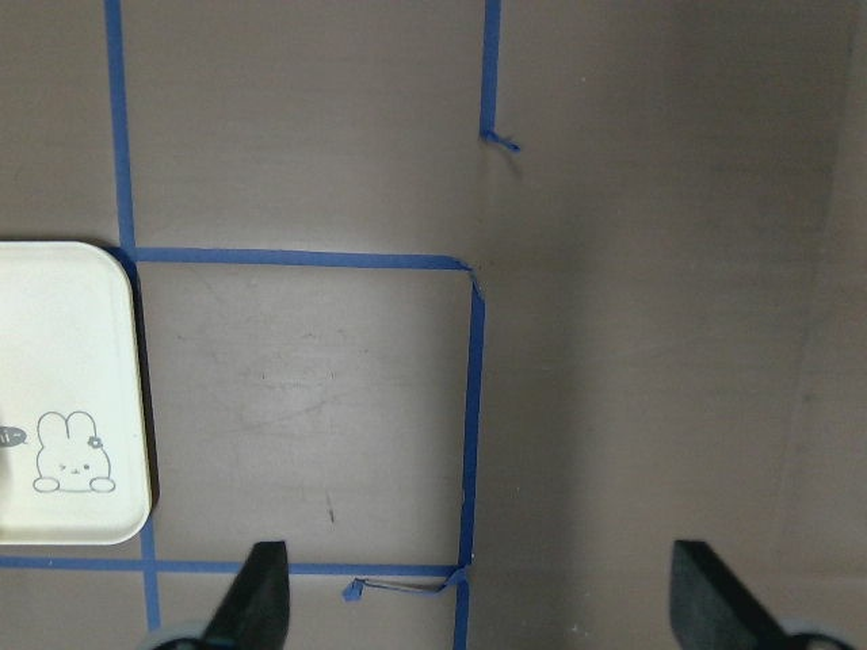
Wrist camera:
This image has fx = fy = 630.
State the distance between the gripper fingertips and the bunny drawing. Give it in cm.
40.7

